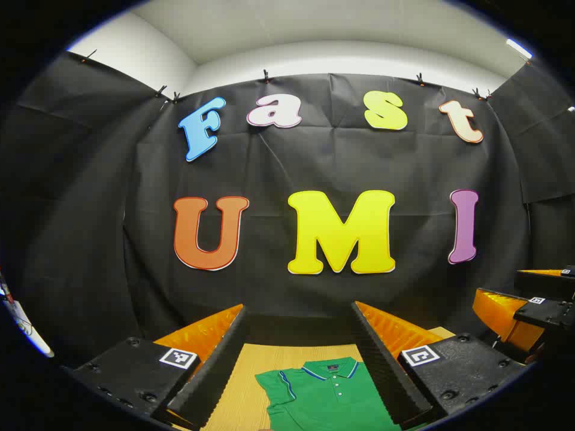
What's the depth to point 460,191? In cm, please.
46.3
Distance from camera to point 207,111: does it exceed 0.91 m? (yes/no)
no
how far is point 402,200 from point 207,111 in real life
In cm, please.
78.5
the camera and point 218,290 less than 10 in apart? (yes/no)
no
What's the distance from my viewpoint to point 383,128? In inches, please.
20.7
